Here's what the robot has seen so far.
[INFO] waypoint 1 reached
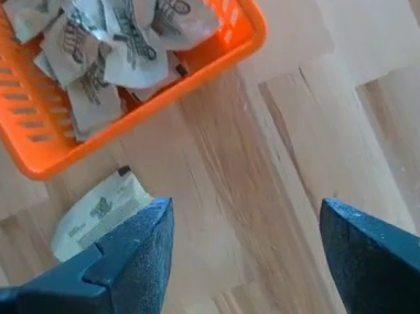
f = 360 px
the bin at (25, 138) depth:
0.149 m
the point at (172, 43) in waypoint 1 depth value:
0.178 m
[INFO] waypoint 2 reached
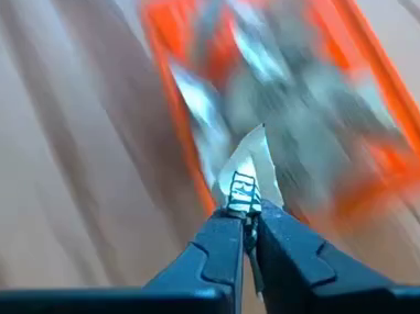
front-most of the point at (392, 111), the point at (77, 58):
the point at (392, 111)
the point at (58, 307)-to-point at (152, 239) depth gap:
0.181 m
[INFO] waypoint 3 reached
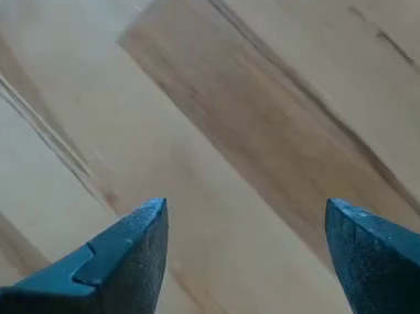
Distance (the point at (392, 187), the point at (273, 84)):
0.061 m
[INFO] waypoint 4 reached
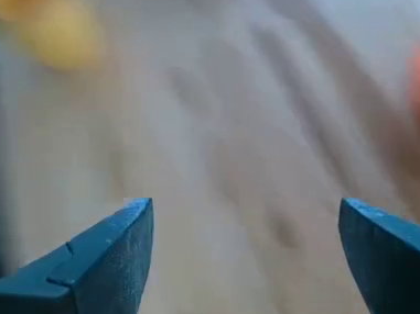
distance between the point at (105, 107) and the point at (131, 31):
0.095 m
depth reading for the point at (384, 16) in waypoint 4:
0.373 m
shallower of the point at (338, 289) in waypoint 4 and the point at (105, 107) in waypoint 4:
the point at (338, 289) in waypoint 4
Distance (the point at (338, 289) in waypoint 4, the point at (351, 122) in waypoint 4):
0.153 m
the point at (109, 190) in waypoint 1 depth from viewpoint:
0.197 m
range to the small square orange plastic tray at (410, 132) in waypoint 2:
0.175 m
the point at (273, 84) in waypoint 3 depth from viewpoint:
0.134 m
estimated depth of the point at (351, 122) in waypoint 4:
0.340 m
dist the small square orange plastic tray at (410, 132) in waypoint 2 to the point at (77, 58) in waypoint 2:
0.220 m
